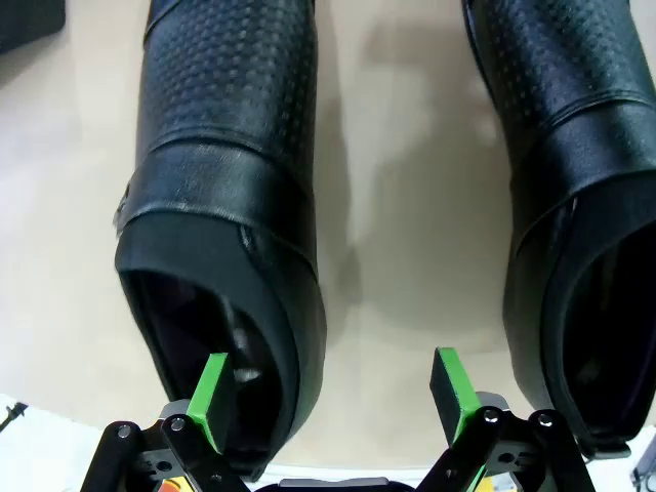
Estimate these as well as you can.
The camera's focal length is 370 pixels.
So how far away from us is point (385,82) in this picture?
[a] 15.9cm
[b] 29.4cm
[a] 15.9cm
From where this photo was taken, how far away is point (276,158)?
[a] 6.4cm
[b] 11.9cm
[b] 11.9cm
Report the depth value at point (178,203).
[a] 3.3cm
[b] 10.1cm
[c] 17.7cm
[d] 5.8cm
[b] 10.1cm
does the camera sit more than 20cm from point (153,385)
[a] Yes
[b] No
[a] Yes
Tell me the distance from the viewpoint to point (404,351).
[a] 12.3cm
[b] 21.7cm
[b] 21.7cm
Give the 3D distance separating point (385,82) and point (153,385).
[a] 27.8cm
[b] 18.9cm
[a] 27.8cm
